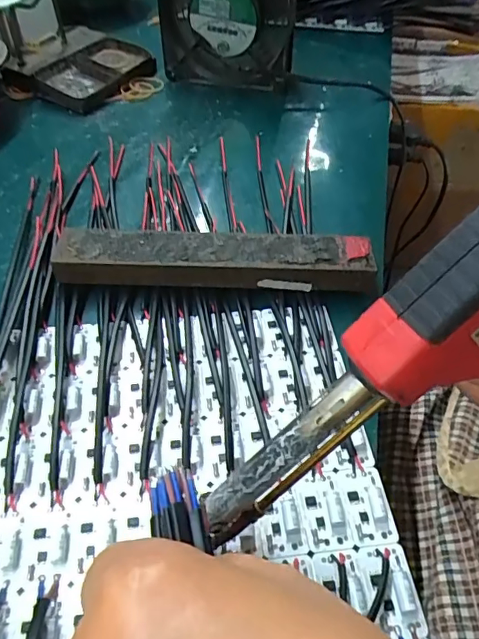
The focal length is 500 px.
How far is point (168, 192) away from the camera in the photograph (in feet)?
1.221

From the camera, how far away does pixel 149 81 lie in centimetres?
50.3

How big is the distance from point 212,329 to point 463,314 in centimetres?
16.1

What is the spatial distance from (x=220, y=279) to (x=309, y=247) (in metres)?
0.057

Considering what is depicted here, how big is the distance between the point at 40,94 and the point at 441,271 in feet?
1.471

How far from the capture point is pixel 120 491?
0.753ft

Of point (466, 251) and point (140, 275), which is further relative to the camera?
point (140, 275)

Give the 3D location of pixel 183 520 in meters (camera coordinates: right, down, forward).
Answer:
(-0.017, 0.061, 0.153)

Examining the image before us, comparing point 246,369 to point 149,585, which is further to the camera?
point 246,369

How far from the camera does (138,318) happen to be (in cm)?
29.7

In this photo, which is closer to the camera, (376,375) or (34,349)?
(376,375)

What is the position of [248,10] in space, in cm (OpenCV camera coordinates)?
(0.8, -27.3, 44.5)

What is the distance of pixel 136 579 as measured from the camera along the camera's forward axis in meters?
0.116

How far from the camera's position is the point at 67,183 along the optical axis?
0.389 meters

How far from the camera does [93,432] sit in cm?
24.9

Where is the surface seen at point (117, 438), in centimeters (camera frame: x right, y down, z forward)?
(-6.0, 5.8, 24.7)

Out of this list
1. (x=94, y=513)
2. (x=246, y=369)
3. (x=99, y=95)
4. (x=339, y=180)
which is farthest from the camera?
(x=99, y=95)

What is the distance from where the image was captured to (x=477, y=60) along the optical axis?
1.188 meters

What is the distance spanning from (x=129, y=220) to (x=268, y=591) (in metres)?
0.284

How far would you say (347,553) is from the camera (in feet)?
0.700

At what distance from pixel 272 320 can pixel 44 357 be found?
129mm

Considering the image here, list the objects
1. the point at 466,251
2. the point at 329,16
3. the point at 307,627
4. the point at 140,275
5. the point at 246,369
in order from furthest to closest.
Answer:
the point at 329,16 → the point at 140,275 → the point at 246,369 → the point at 466,251 → the point at 307,627

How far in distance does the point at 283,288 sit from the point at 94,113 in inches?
10.92
